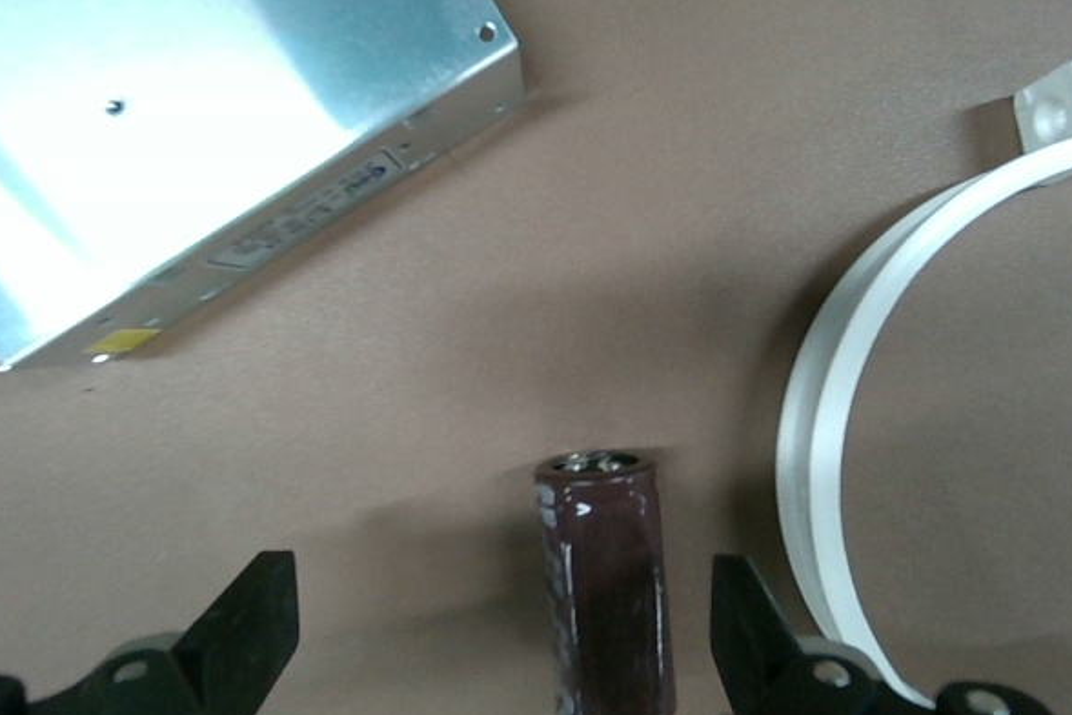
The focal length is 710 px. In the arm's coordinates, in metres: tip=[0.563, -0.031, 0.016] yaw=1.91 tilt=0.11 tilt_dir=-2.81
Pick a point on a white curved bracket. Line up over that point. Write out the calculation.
White curved bracket: pixel (1065, 113)
Where the gripper would land: (509, 563)
Offset right in the image ≈ 0.136 m
Offset up in the image ≈ 0.111 m
Image right, in the arm's axes = (cos(yaw), sin(yaw)) = (cos(1.91), sin(1.91)) = (-0.333, 0.943)
Image up, in the arm's axes = (-sin(yaw), cos(yaw)) = (-0.943, -0.333)
Move = offset right × image right + offset up × image up = 0.136 × (-0.333, 0.943) + 0.111 × (-0.943, -0.333) = (-0.150, 0.091) m
Goal = tip + move = (0.563, -0.031) + (-0.150, 0.091) = (0.413, 0.060) m
Distance to move = √((-0.150)² + 0.091²) = 0.175 m
Already lined up (within 0.02 m)? 0.175 ≥ 0.02, so no
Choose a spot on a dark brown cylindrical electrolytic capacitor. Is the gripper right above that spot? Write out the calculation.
Dark brown cylindrical electrolytic capacitor: pixel (597, 495)
Where the gripper would land: (509, 563)
Offset right in the image ≈ 0.022 m
Offset up in the image ≈ 0.023 m
Image right, in the arm's axes = (cos(yaw), sin(yaw)) = (cos(1.91), sin(1.91)) = (-0.333, 0.943)
Image up, in the arm's axes = (-sin(yaw), cos(yaw)) = (-0.943, -0.333)
Move = offset right × image right + offset up × image up = 0.022 × (-0.333, 0.943) + 0.023 × (-0.943, -0.333) = (-0.029, 0.013) m
Goal = tip + move = (0.563, -0.031) + (-0.029, 0.013) = (0.534, -0.018) m
Distance to move = √((-0.029)² + 0.013²) = 0.032 m
Lined up (within 0.02 m)? 0.032 ≥ 0.02, so no
